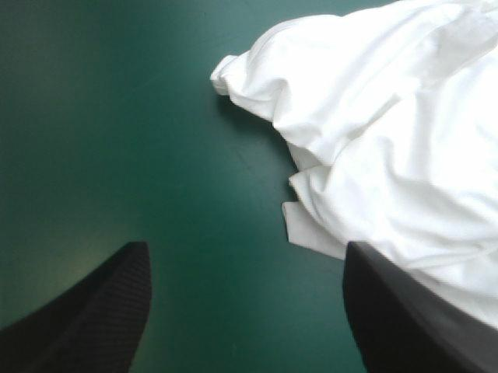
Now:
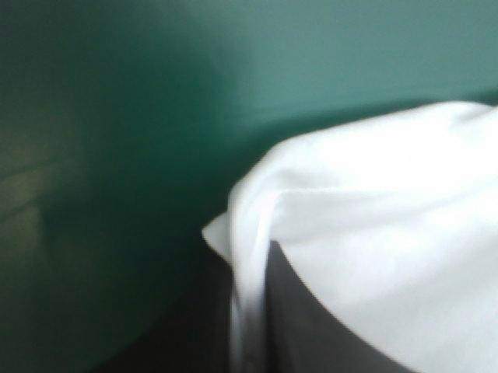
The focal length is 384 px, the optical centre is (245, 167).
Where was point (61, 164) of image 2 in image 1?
[201, 43]
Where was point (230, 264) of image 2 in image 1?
on the gripper
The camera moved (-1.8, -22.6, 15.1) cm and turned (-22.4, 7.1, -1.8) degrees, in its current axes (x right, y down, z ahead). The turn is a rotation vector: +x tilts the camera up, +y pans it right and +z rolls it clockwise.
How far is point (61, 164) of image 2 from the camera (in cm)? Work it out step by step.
Match in image 1: (201, 43)
Lens distortion: small
Corrected for the turn = (201, 43) rotated by (22.4, -7.1, 1.8) degrees = (141, -168)
Parallax in y = -168 − 164 = -332 px
Pixels from centre = -168 − 167 = -335 px
Depth = (focal length × move down − pixels from centre × move ahead) ÷ parallax = (384 × (-22.6) − (-335) × 15.1) ÷ (-332) = (-8678.4 − (-5058.5)) ÷ (-332) = -3619.9 ÷ (-332) = 10.9 cm
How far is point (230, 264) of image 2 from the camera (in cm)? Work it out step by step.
Match in image 1: it moves with the camera, so can't triangulate
Depth ≈ 9.9 cm
